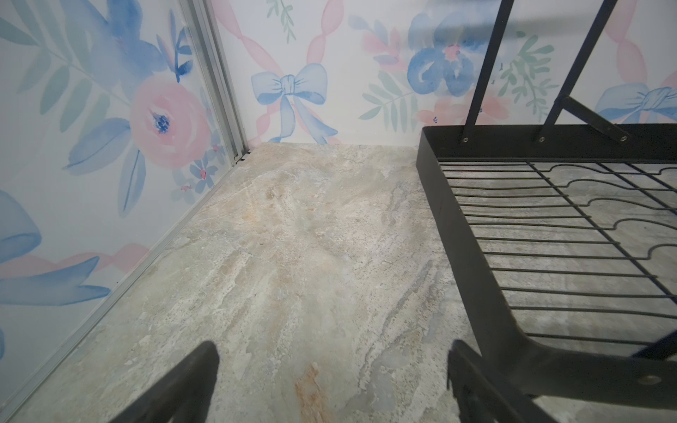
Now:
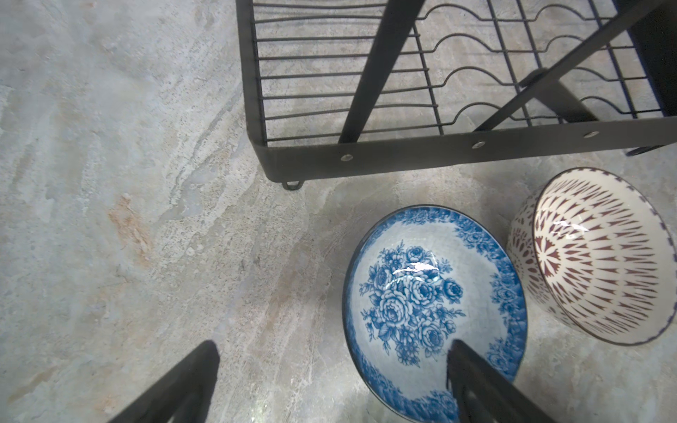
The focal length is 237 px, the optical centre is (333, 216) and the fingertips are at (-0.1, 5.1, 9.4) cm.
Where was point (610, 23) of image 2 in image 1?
out of view
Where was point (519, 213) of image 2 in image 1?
out of view
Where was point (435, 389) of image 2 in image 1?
out of view
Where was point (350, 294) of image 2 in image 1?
out of view
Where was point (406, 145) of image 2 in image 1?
out of view
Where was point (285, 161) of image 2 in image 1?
[555, 367]
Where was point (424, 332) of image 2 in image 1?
out of view
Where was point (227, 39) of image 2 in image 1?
[407, 235]
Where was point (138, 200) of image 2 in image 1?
[326, 373]
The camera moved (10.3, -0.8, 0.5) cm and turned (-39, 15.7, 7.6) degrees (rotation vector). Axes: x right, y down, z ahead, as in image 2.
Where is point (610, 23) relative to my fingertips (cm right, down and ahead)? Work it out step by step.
In image 1: out of view, so can't triangulate
Depth by eye ~ 9.3 cm
Right of the camera ~ 10.9 cm
Down from the camera ~ -7.1 cm
From the fingertips = (right, down, depth) - fingertips = (10.9, -7.1, 9.3) - (-0.1, 5.1, 9.4) = (11.0, -12.2, -0.1) cm
Between the fingers? no
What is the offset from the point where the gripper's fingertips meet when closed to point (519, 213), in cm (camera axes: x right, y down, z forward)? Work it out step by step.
In image 1: out of view, so can't triangulate
Depth by eye ~ 18.0 cm
Right of the camera = (x - centre x) * depth / focal length = (519 - 333) * 18.0 / 237 = 14.1 cm
Down from the camera = (y - centre y) * depth / focal length = (213 - 216) * 18.0 / 237 = -0.2 cm
From the fingertips = (right, down, depth) - fingertips = (14.1, -0.2, 18.0) - (-0.1, 5.1, 9.4) = (14.2, -5.3, 8.6) cm
Between the fingers? no
